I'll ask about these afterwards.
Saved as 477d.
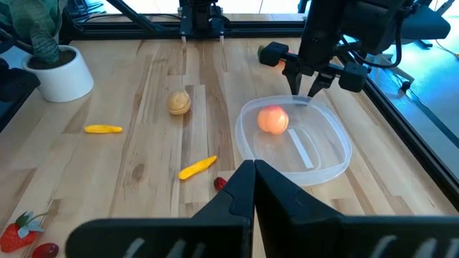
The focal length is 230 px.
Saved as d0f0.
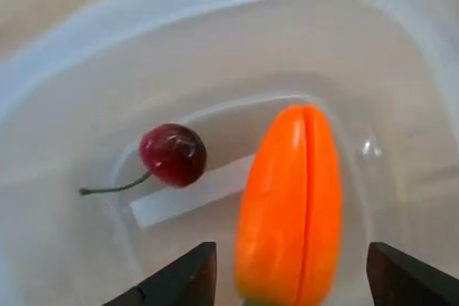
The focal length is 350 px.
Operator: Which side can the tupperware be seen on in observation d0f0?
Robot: Left
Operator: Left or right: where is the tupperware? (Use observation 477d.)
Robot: Right
